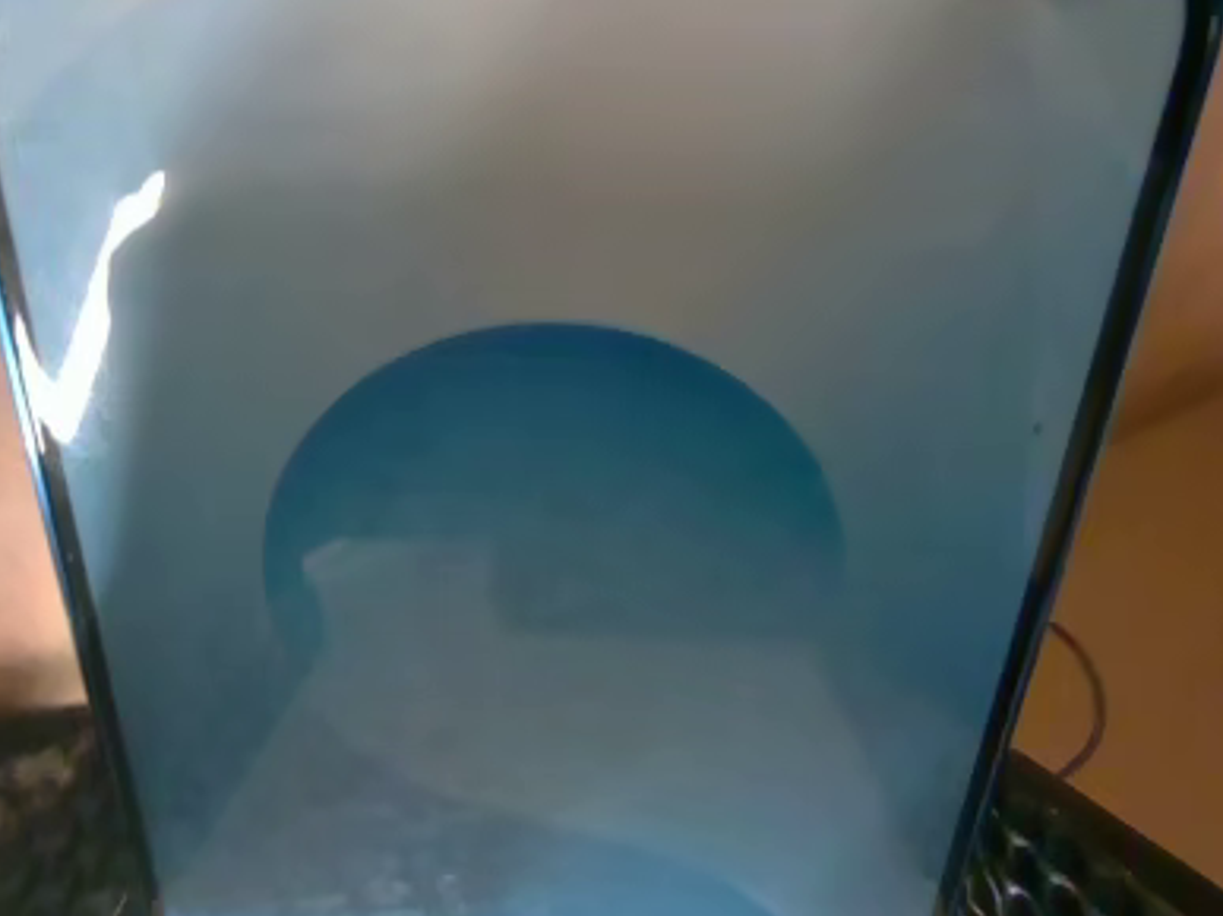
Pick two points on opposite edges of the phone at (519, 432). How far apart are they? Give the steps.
Real size ≈ 7.5 cm
Edges: (26, 432), (1101, 432)
Size in pixels = 1101 - 26 = 1075 px
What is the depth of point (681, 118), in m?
0.06
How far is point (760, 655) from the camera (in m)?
0.08
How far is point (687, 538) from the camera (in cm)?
7.6
